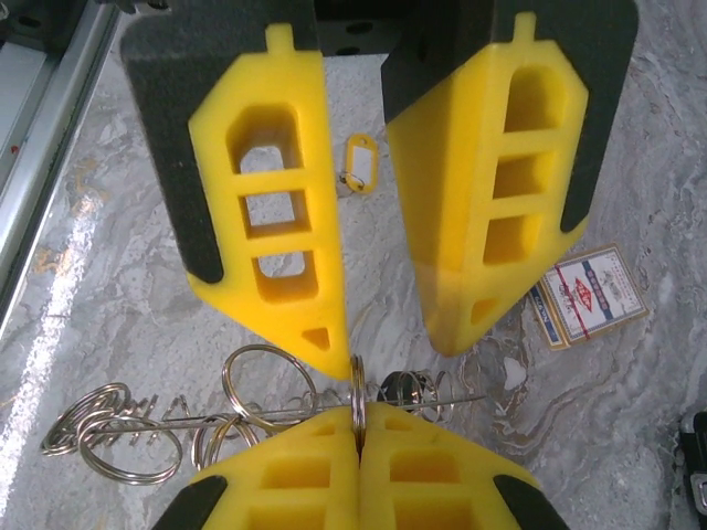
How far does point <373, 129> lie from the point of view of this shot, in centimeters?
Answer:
Approx. 31.4 cm.
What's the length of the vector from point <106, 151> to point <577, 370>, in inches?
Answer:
Approx. 13.3 in.
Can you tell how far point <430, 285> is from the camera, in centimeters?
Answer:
Approx. 9.9 cm.
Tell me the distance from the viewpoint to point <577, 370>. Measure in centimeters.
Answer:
Approx. 30.5 cm.
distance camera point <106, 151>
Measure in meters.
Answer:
Approx. 0.248 m.
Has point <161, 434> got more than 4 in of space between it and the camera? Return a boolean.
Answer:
True
